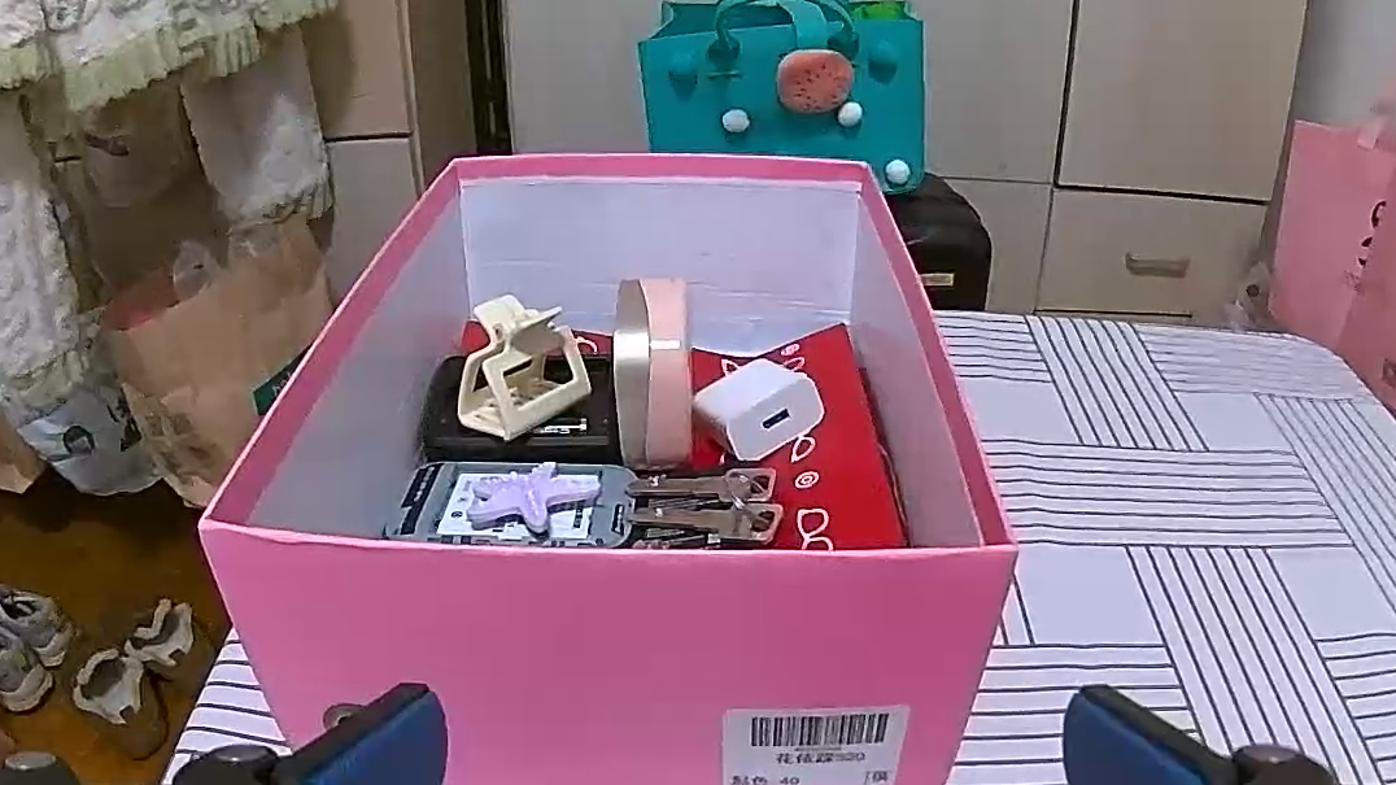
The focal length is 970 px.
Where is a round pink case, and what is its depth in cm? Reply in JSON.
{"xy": [650, 374], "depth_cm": 37.9}
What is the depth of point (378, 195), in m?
1.32
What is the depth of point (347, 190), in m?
1.31
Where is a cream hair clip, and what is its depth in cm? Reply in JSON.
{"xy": [524, 367], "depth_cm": 42.1}
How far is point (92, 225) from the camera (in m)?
1.27
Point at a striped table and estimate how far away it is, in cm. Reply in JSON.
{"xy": [1226, 497], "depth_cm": 42.9}
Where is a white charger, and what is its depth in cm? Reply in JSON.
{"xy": [759, 409], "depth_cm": 40.3}
